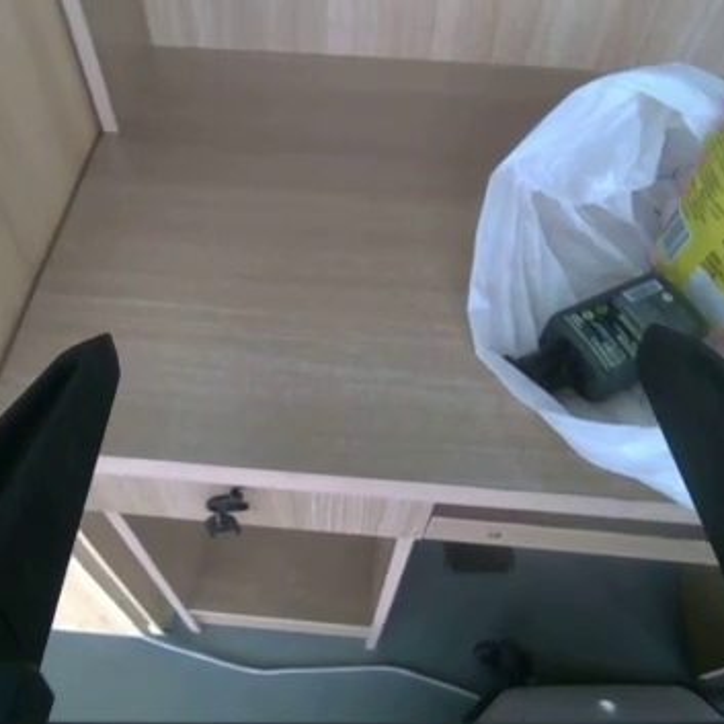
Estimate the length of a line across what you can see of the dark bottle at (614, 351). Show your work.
Real size: about 6.0 cm
Endpoints: (581, 303), (635, 381)
Size in pixels = sqrt((635 - 581)^2 + (381 - 303)^2) = 95 px
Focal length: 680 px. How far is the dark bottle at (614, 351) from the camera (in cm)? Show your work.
Distance = focal length * real size / size in pixels = 680 * 6.0 / 95 = 42.9 cm
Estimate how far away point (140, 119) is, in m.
0.596
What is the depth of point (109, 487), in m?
0.496
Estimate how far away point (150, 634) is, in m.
1.015
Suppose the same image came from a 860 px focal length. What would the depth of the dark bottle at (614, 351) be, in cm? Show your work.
Distance = focal length * real size / size in pixels = 860 * 6.0 / 95 = 54.3 cm
